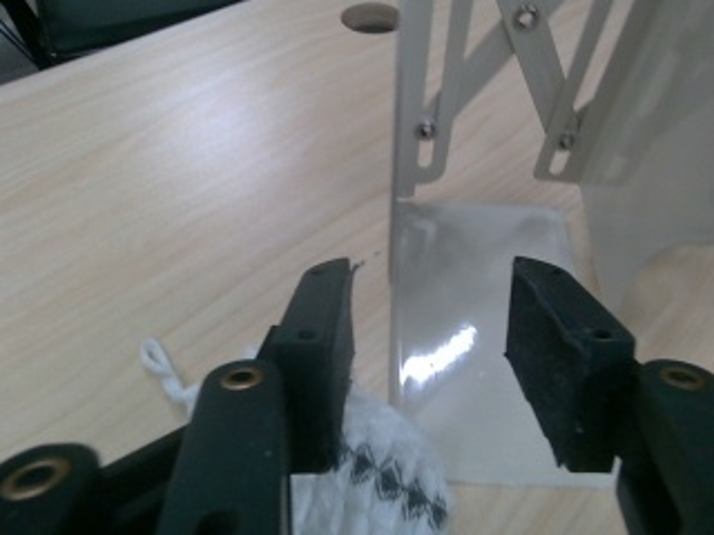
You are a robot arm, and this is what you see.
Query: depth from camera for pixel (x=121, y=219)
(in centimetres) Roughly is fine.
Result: around 25cm
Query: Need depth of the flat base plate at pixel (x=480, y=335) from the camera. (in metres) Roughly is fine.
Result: around 0.21m
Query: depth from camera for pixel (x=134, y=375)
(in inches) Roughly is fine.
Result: around 8in
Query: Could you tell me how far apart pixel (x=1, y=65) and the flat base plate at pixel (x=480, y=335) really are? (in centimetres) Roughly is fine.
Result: around 162cm
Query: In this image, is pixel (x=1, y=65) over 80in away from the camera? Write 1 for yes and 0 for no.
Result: 0
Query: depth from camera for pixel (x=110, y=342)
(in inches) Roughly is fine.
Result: around 8in
